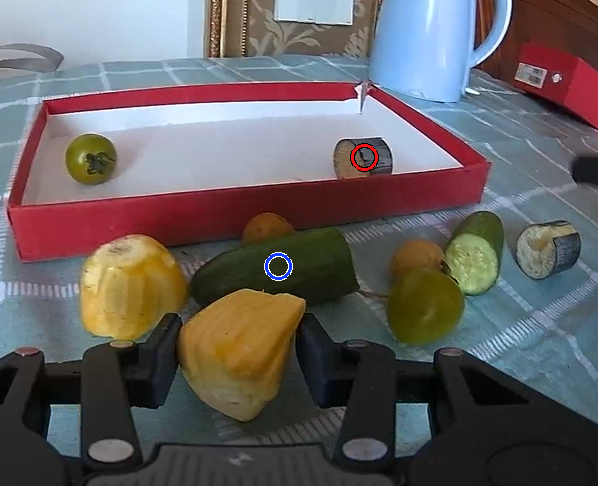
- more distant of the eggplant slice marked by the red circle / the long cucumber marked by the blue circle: eggplant slice
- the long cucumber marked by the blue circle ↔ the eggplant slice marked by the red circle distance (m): 0.13
